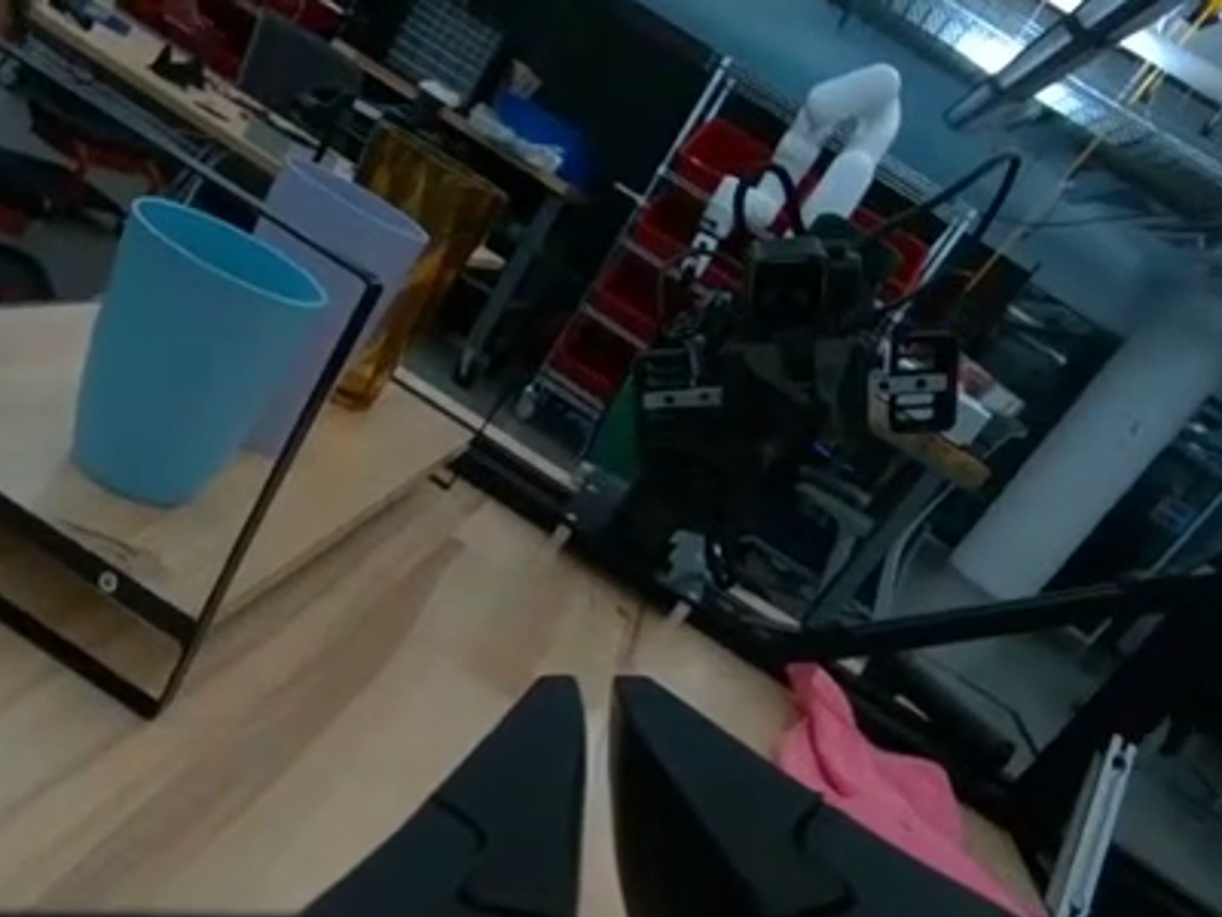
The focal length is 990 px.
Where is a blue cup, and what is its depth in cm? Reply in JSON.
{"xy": [212, 307], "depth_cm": 35.0}
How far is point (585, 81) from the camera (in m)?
4.22
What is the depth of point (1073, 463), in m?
4.72
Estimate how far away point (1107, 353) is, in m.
4.62
